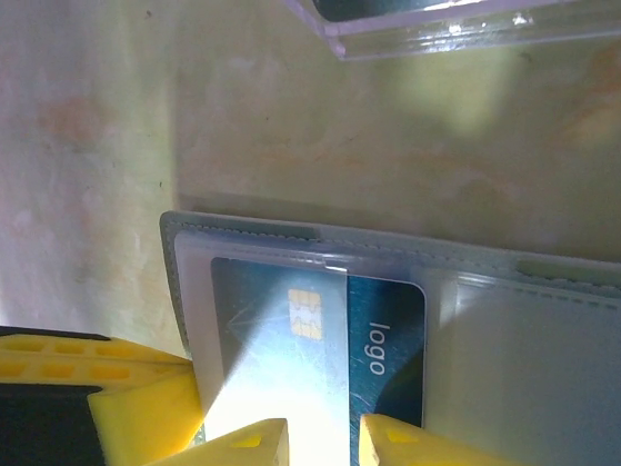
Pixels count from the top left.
**In the direction the fingers point, how far is the card @ (386, 334) ahead of the jaws? Give it in cm. Return JSON.**
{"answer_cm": 0.5}

**How far is the card @ (386, 334) laterally from where the fingertips are? Give it in cm. Return JSON. Use signs: + is right.**
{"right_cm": 1.2}

**wrist view, fingers at the card @ (386, 334), up or down? Return JSON.**
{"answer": "up"}

